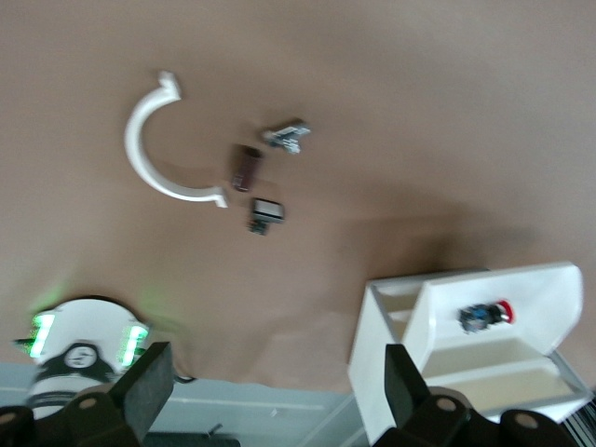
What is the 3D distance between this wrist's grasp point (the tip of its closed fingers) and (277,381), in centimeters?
87.1

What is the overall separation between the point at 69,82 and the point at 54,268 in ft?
1.08

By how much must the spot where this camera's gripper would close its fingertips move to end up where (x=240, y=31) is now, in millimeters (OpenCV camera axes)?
(-60, -292, 255)

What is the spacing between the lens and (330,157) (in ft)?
1.79

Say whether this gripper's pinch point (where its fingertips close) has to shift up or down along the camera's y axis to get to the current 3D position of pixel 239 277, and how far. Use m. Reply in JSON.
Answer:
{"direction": "down", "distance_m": 0.034}

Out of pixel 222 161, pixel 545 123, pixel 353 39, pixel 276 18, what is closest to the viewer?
pixel 276 18

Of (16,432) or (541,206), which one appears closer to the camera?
(16,432)

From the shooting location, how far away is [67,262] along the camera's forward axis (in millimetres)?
598

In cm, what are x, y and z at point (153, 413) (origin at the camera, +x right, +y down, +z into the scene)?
(-5.4, 6.8, 13.1)

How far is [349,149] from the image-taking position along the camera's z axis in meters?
0.54

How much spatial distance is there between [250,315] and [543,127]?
0.63m

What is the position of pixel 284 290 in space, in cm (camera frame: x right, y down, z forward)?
(-3.3, 12.6, 72.6)

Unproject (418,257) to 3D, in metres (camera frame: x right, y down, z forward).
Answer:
(0.237, 0.061, 0.727)

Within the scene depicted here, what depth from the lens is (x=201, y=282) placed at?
26.68 inches

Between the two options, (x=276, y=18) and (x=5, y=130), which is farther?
(x=5, y=130)

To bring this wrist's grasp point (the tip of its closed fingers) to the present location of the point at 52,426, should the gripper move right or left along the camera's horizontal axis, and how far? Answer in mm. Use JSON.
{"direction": "left", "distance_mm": 61}

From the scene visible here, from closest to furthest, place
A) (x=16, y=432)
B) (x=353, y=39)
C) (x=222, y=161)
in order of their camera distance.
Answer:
(x=16, y=432) → (x=353, y=39) → (x=222, y=161)

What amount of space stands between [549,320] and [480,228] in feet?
0.65

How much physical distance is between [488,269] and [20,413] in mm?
848

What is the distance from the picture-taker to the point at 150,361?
0.435ft

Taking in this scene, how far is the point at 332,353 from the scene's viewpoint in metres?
0.91

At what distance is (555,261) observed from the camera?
811mm

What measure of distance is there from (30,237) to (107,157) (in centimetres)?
19.9

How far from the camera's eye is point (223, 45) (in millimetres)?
426

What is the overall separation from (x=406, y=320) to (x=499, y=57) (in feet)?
1.52

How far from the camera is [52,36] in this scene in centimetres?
39.5

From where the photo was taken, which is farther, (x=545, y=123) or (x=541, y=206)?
(x=541, y=206)
